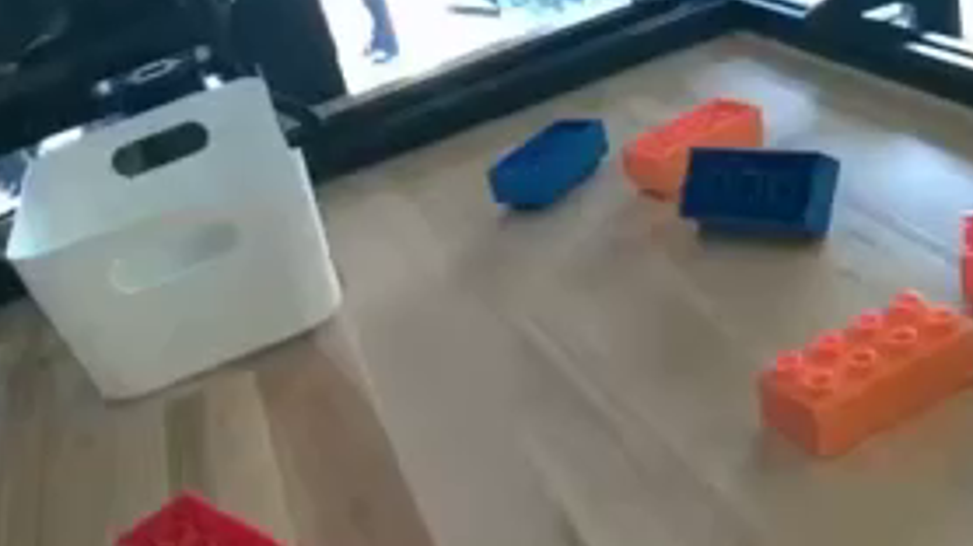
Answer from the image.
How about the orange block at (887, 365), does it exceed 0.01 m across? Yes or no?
Yes

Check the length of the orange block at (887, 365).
About 0.072 m

